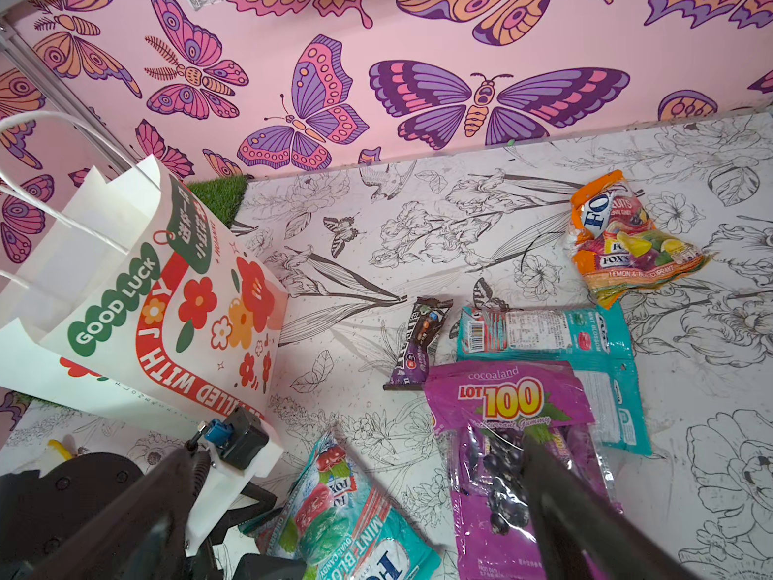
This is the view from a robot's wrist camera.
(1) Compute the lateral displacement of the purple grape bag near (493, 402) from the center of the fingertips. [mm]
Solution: 117 mm right
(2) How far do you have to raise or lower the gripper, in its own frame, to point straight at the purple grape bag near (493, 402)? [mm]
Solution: 129 mm down
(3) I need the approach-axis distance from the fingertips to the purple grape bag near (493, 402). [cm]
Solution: 15.0 cm
